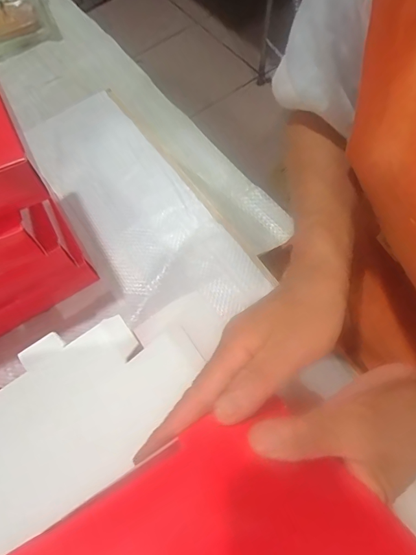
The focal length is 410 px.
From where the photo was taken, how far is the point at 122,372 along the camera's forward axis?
1.067 feet

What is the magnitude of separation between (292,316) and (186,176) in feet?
0.90

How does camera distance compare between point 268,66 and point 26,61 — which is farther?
point 268,66

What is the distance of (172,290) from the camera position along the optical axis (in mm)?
392

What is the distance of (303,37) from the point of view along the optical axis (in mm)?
293

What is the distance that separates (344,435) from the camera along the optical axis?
19.4 cm

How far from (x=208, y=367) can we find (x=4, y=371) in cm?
25.0

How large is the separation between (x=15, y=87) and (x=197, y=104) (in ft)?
3.19

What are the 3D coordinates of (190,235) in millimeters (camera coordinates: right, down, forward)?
(-16, -42, 419)

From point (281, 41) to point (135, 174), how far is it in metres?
1.07

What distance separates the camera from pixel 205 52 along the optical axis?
159.5 cm

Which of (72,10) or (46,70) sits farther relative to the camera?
(72,10)

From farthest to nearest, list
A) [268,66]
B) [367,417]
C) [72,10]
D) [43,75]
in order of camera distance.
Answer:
[268,66], [72,10], [43,75], [367,417]

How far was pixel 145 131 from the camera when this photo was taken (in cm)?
48.4

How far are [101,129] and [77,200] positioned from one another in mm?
94

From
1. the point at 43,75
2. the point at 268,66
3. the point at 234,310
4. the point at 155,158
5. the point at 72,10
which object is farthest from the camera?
the point at 268,66

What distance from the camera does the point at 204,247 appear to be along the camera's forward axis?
1.339 feet

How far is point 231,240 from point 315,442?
240 mm

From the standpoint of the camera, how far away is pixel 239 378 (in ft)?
0.68

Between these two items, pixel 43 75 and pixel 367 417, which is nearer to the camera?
pixel 367 417

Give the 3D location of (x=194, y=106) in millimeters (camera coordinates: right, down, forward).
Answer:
(-38, -585, 1418)

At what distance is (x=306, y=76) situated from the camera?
300 mm

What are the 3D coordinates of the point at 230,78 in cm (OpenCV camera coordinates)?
(8.7, -71.0, 147.6)
